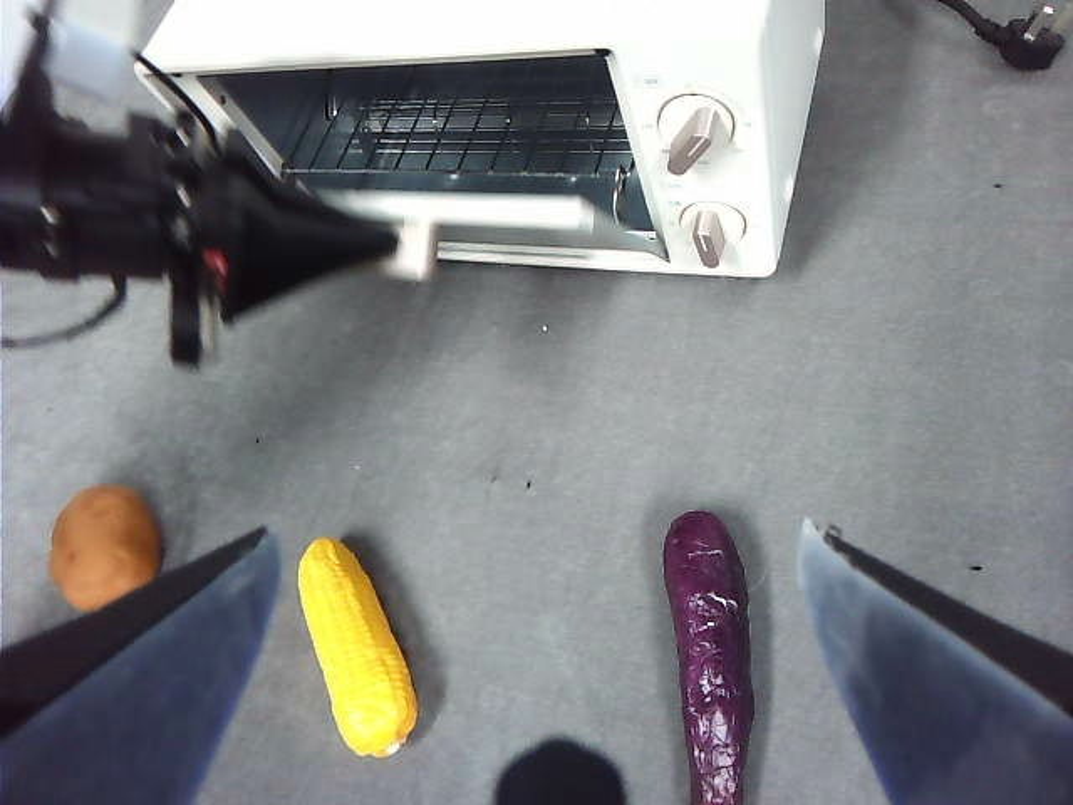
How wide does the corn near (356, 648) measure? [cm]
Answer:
~4.3 centimeters
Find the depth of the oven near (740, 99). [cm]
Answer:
~34.0 centimeters
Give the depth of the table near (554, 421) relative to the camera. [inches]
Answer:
~19.2 inches
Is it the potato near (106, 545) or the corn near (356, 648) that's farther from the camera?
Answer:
The potato
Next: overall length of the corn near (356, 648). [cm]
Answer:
~12.9 centimeters
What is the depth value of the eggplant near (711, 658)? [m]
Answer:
~0.366 meters
